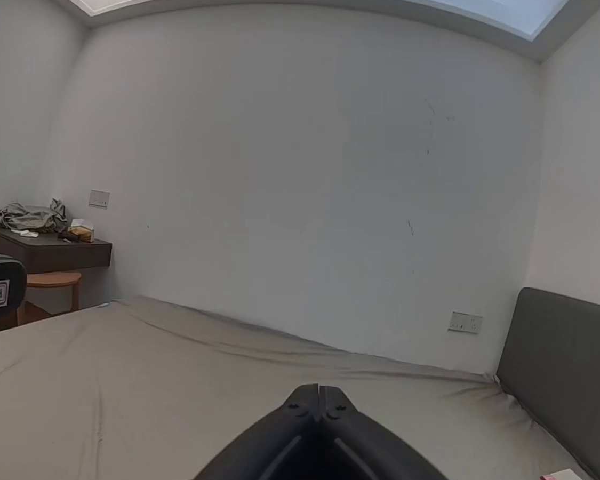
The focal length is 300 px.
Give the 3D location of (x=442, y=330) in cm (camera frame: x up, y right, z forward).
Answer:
(-44.6, 70.7, 135.4)

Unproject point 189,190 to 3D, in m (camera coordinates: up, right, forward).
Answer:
(0.271, -0.592, 1.550)

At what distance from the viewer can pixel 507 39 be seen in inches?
48.38

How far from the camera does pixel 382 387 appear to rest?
1047 millimetres

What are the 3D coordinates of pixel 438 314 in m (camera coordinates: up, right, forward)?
(-0.362, 0.681, 1.359)

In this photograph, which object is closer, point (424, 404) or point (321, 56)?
point (424, 404)

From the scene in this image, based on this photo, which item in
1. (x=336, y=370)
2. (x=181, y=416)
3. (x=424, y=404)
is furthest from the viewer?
(x=336, y=370)

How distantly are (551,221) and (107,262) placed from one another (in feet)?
7.99

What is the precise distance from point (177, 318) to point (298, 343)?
1.939 feet

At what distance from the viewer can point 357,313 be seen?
141.5 centimetres

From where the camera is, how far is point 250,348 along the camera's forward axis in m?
1.20

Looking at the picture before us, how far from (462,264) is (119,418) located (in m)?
1.50

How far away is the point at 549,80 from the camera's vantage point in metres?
1.20

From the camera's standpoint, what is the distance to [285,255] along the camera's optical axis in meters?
1.47

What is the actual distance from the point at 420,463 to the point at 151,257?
175.0 cm

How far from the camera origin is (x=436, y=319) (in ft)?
4.46

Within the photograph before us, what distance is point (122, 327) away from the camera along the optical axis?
3.568ft

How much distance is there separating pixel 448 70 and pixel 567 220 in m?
0.98

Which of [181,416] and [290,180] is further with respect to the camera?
[290,180]

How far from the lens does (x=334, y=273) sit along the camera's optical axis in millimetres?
1435

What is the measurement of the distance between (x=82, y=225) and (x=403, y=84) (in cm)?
191.3

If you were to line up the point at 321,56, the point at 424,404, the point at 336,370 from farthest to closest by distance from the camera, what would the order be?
the point at 321,56, the point at 336,370, the point at 424,404
